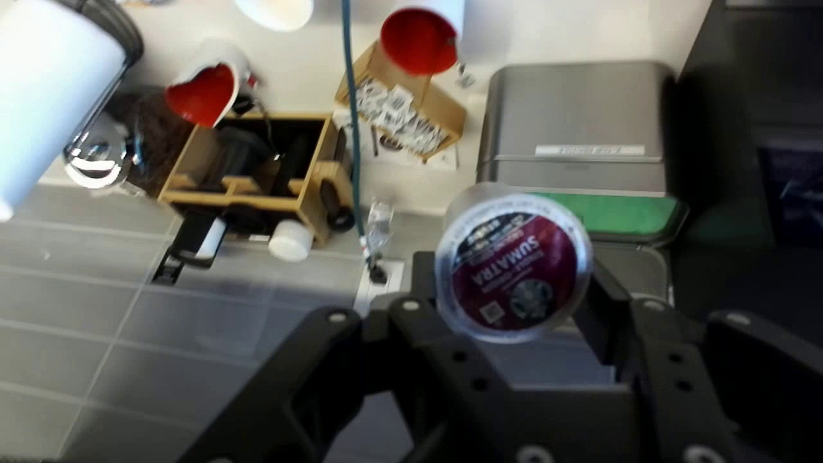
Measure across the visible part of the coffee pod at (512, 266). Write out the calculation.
Physical size ≈ 4.7 cm
Endpoints: (490, 342), (534, 195)
Size in the image = √((534 - 490)² + (342 - 195)²) = 153 px
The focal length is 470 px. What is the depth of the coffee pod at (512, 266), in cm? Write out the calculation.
Depth = focal length × physical size / size in the image = 470 × 4.7 / 153 = 14.4 cm
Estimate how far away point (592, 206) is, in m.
0.557
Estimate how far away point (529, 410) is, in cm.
8.3
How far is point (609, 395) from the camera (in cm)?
9.6
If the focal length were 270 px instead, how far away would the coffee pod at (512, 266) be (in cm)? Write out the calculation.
Depth = focal length × physical size / size in the image = 270 × 4.7 / 153 = 8.3 cm
